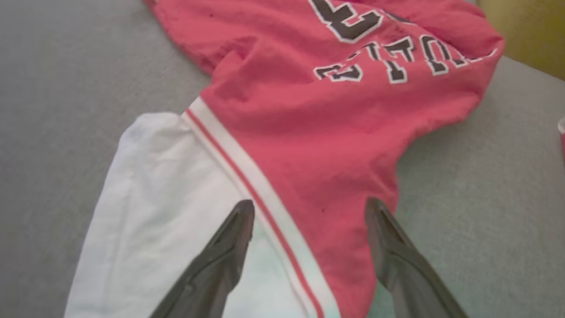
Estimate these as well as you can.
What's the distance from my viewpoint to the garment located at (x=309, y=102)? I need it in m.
0.179 meters
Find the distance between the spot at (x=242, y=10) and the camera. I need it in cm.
26.9 centimeters
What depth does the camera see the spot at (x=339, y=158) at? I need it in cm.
16.1 centimeters
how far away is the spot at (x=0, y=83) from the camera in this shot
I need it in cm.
22.5 centimeters
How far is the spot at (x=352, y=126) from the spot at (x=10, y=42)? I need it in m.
0.301 meters
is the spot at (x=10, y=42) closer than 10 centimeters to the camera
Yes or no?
no
